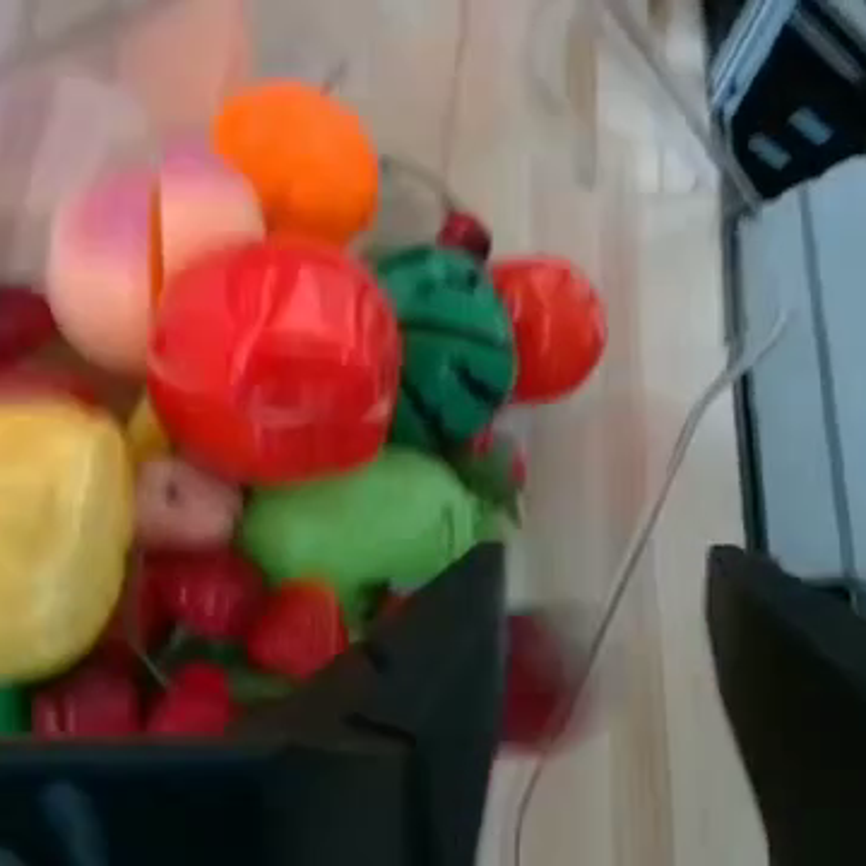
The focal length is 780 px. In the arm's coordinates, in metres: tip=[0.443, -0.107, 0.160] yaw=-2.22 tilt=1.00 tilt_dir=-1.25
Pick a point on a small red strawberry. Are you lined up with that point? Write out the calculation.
Small red strawberry: pixel (299, 636)
Spot straight below the gripper: (300, 659)
Error right in the image: about -0.001 m
Error up in the image: about 0.005 m
Image right, in the arm's axes = (cos(yaw), sin(yaw)) = (cos(-2.22), sin(-2.22)) = (-0.605, -0.797)
Image up, in the arm's axes = (-sin(yaw), cos(yaw)) = (0.797, -0.605)
Move = error right * image right + error up * image up = -0.001 * (-0.605, -0.797) + 0.005 * (0.797, -0.605) = (0.005, -0.002) m
Goal = tip + move = (0.443, -0.107) + (0.005, -0.002) = (0.448, -0.109) m
Distance to move = sqrt(0.005^2 + (-0.002)^2) = 0.005 m
Lined up (within 0.02 m)? 0.005 < 0.02, so yes
